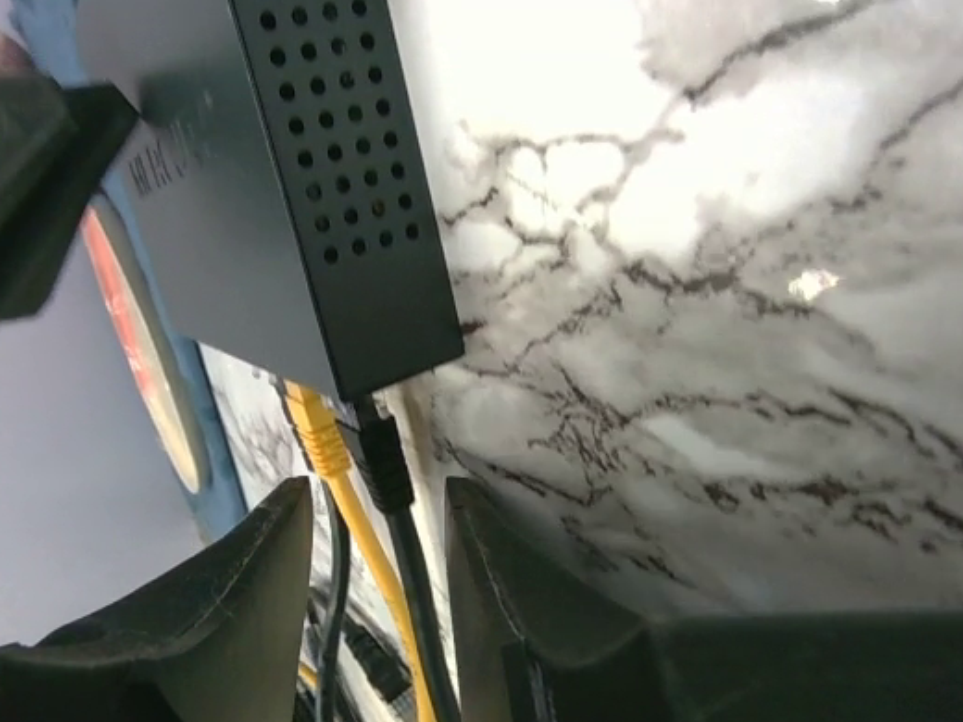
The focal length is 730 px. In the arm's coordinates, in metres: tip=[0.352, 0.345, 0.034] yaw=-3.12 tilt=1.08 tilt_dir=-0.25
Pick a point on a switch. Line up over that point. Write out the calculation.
Switch: at (275, 136)
Spot straight below the gripper: (405, 483)
Offset right in the picture ~ -0.007 m
Offset up in the picture ~ 0.072 m
Picture right, in the arm's axes = (cos(yaw), sin(yaw)) = (cos(-3.12), sin(-3.12)) = (-1.000, -0.022)
Picture up, in the arm's axes = (-sin(yaw), cos(yaw)) = (0.022, -1.000)
Move = offset right * picture right + offset up * picture up = -0.007 * (-1.000, -0.022) + 0.072 * (0.022, -1.000) = (0.009, -0.072) m
New position = tip + move = (0.352, 0.345) + (0.009, -0.072) = (0.361, 0.273) m
Distance to move = sqrt(0.009**2 + (-0.072)**2) = 0.073 m
Lined up to begin with (within 0.02 m)? 0.073 >= 0.02, so no
